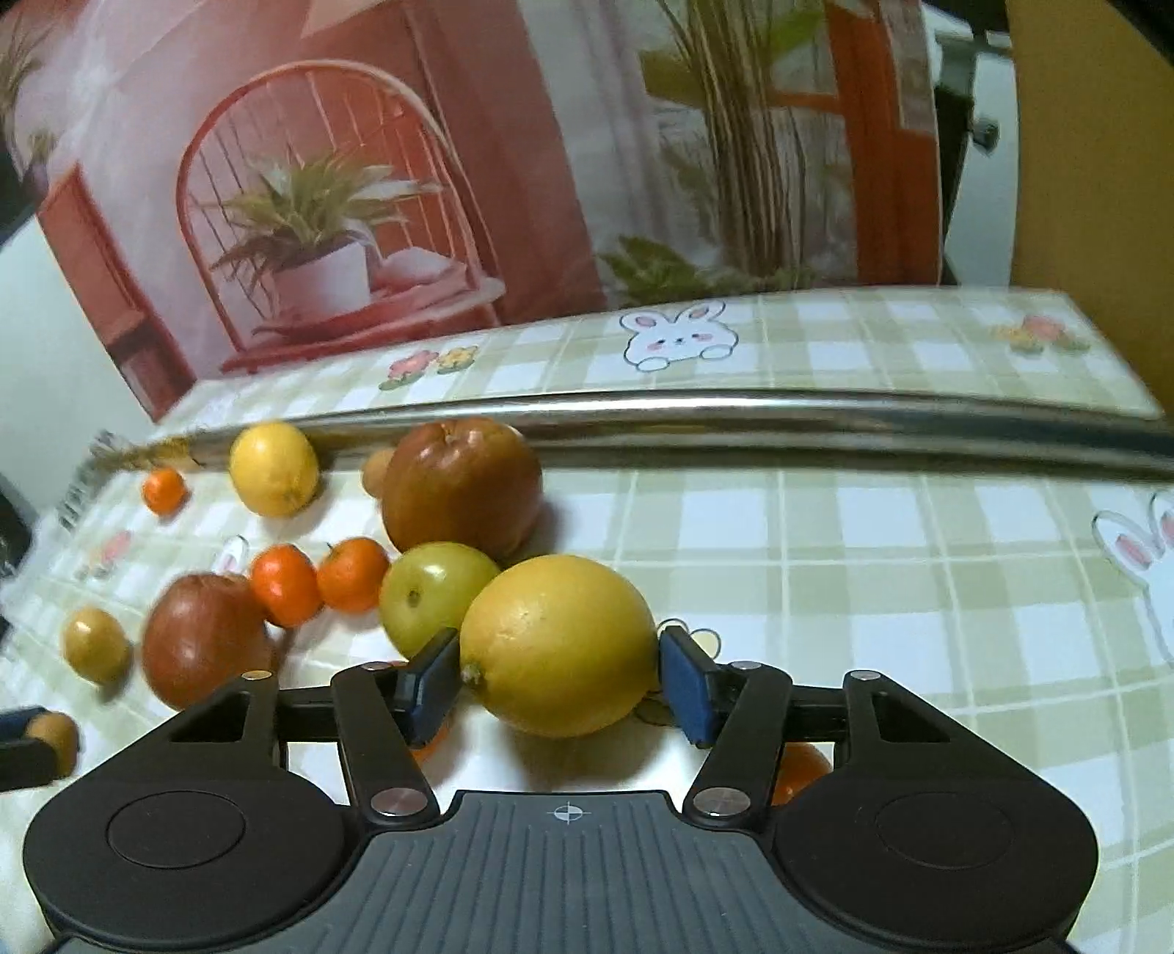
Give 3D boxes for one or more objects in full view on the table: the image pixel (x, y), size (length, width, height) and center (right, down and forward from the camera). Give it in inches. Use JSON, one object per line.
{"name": "yellow round fruit", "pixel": [554, 646], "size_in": [1.8, 1.4, 2.5], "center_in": [-0.1, 2.2, 5.6]}

